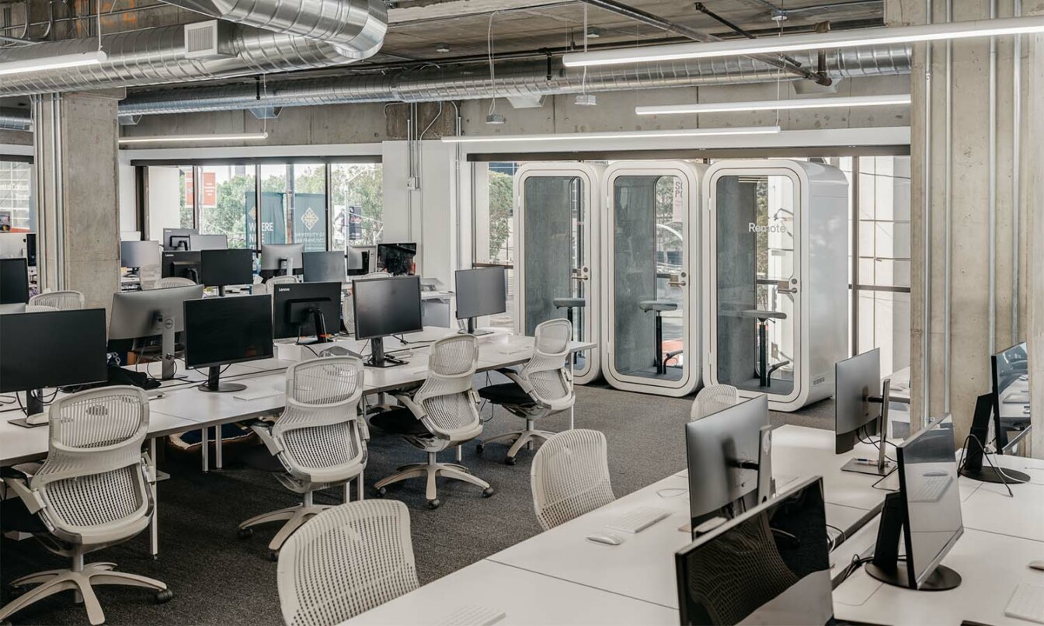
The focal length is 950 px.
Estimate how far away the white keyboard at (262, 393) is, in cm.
549.2
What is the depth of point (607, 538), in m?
3.248
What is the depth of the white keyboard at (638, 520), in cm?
349.0
